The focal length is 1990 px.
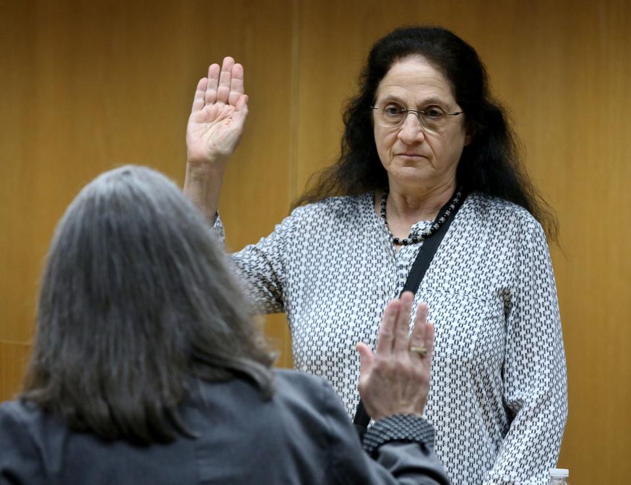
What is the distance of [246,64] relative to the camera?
28.6 ft

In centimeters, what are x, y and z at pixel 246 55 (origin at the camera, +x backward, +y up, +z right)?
(-872, 82, -30)

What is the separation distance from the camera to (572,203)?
315 inches

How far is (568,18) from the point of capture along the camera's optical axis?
795 cm

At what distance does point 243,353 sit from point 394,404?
62 centimetres

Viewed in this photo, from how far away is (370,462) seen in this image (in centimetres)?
333

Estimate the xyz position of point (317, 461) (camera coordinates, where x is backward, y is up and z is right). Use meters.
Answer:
(-3.21, -0.35, 0.00)

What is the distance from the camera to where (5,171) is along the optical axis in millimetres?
9383

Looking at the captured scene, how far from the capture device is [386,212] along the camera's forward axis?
5727 mm

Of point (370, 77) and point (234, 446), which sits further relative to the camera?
point (370, 77)

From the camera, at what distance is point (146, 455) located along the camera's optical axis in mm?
3010

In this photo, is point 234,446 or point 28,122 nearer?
point 234,446

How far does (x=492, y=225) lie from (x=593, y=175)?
104 inches

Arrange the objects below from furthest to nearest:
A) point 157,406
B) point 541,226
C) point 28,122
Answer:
point 28,122 > point 541,226 > point 157,406

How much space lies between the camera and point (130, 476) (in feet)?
9.82

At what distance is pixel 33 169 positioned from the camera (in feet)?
30.6

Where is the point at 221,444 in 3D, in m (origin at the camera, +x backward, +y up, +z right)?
(-3.02, -0.31, -0.14)

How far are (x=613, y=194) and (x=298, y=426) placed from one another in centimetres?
489

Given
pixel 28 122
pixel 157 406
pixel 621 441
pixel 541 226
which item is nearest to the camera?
pixel 157 406

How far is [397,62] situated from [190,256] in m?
2.53

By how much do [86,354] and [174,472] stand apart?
0.24 metres

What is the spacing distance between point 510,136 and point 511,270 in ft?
2.63

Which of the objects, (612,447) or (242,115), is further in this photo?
(612,447)
